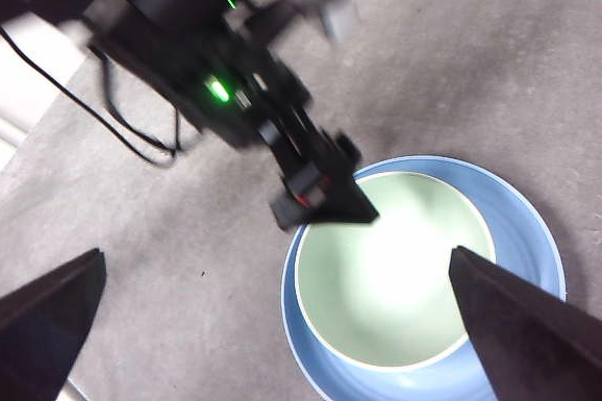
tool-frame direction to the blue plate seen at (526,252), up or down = down
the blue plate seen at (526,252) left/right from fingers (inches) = right by 6.7
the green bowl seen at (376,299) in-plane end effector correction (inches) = right by 2.9, down by 6.3
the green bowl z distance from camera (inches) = 13.9
